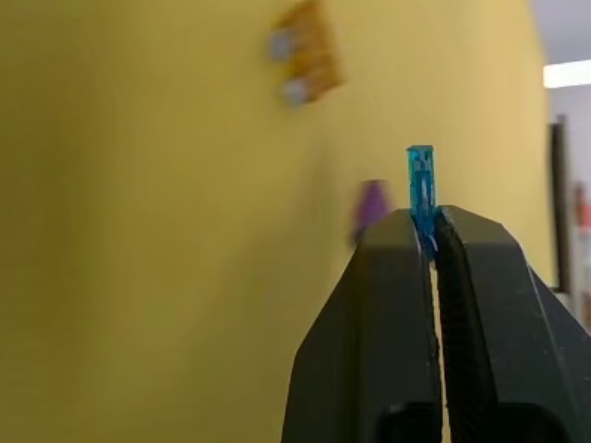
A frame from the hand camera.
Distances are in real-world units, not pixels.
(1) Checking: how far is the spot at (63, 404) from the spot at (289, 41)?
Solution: approximately 8.3 centimeters
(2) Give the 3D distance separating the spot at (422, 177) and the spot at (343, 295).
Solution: approximately 4.3 centimeters
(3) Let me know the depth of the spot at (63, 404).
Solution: approximately 7.6 centimeters
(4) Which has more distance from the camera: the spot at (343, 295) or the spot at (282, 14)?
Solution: the spot at (282, 14)
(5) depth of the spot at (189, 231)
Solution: approximately 9.6 centimeters
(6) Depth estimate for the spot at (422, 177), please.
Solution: approximately 11.0 centimeters
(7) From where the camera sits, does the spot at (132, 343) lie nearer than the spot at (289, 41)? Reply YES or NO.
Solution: YES
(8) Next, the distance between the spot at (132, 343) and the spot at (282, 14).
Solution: approximately 7.6 centimeters
